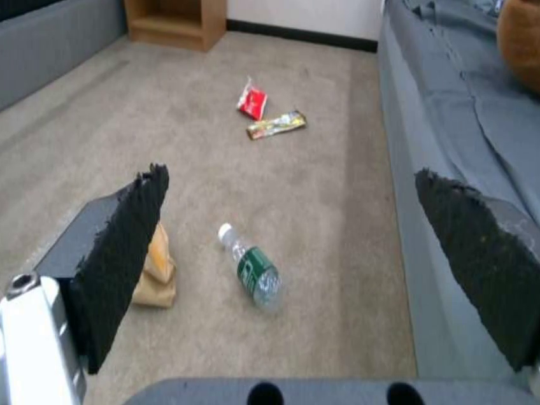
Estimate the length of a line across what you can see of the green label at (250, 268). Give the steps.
Physical size ≈ 5.0 cm
Edge pixels: (239, 261), (261, 276)
Size in pixels = √((261 − 239)² + (276 − 261)²) = 27 px
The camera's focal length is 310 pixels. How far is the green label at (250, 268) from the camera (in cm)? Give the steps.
Distance = focal length × physical size / size in pixels = 310 × 5.0 / 27 = 57.4 cm
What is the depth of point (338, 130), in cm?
108.4
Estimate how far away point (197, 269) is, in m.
0.65
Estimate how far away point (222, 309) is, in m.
0.59
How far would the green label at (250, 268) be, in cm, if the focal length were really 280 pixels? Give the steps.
Distance = focal length × physical size / size in pixels = 280 × 5.0 / 27 = 51.9 cm
